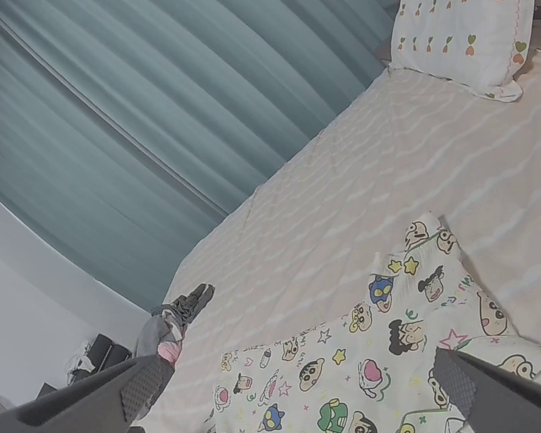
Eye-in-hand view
The photo places the spot at column 437, row 128 at a depth of fifty-two centimetres.
Between the spot at column 437, row 87 and the spot at column 158, row 97, the one lying at greater depth is the spot at column 158, row 97.
The distance from the camera to the spot at column 264, row 78 is one hundred forty centimetres.
The distance of the spot at column 123, row 265 from the spot at column 437, row 87 is about two hundred fifty-five centimetres.
In this photo, of the spot at column 123, row 265 and the spot at column 488, row 139, the more distant one is the spot at column 123, row 265.
The estimated depth of the spot at column 485, row 270 from the camera is twenty-eight centimetres.
